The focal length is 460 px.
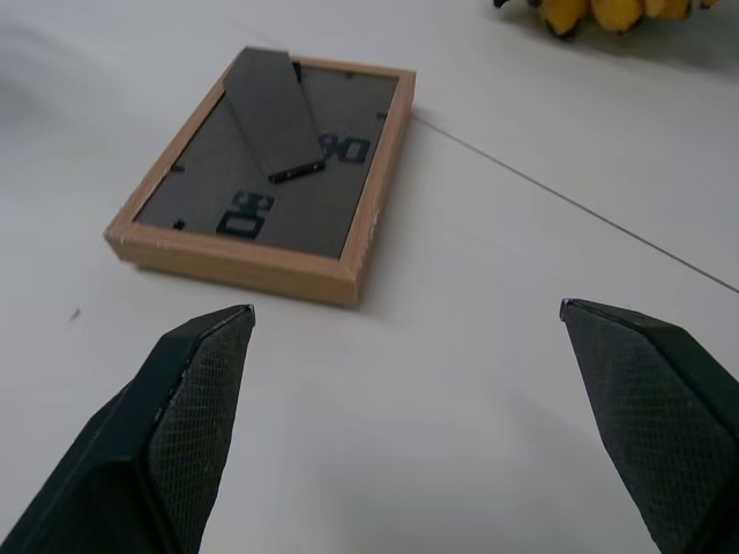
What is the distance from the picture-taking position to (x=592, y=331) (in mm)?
90

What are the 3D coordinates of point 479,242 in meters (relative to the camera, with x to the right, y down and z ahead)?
(0.055, -0.016, 0.214)

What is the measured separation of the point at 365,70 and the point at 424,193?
82 millimetres

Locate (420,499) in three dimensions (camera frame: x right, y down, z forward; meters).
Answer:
(0.018, 0.069, 0.141)

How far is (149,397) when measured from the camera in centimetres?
6.3

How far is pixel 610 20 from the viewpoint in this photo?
0.306 metres

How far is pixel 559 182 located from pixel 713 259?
3.07 inches

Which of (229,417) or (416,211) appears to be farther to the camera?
(416,211)

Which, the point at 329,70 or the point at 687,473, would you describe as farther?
the point at 329,70

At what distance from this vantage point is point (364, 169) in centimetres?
21.2

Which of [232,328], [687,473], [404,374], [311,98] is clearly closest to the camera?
[687,473]

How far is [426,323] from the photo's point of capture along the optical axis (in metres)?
0.187

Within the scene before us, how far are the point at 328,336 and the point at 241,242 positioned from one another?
52mm

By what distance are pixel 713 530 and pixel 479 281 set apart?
14.2 cm

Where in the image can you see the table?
(485, 346)

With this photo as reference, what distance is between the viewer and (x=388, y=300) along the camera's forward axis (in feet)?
0.641

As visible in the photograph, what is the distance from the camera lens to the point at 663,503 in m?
0.069

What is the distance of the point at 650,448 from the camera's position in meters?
0.072
